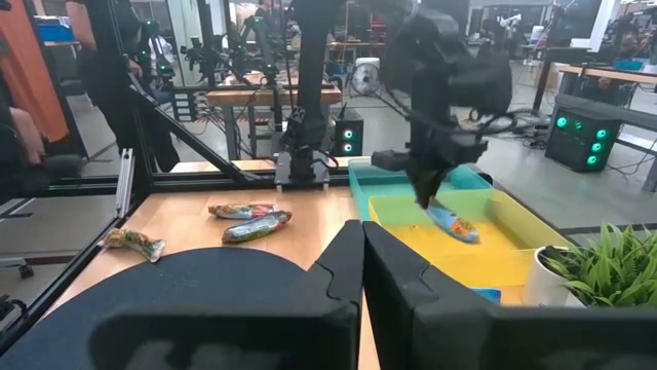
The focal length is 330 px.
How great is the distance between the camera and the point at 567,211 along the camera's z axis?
96.56 inches

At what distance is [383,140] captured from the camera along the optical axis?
3.696 metres

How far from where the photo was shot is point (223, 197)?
73.0 centimetres

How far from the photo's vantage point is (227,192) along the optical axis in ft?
2.464

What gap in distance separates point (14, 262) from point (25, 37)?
177.8cm

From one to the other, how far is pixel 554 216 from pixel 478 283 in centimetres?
240.7

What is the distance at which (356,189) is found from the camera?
0.685 metres

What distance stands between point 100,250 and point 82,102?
4951 mm

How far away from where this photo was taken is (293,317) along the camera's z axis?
34mm

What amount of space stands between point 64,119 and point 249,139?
178.1cm

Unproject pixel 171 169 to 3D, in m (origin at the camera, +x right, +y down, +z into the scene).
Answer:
(-0.398, -0.036, 0.842)

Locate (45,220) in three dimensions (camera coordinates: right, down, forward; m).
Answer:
(-1.915, 0.254, 2.219)

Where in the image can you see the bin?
(503,247)

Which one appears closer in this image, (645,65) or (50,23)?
(645,65)

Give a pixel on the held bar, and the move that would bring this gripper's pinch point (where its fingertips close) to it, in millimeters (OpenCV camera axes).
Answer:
(452, 225), offset (188, 49, 415)

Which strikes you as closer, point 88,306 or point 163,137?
point 88,306

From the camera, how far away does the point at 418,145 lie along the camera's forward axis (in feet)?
1.588

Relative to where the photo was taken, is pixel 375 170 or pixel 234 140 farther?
pixel 234 140

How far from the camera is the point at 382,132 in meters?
3.974
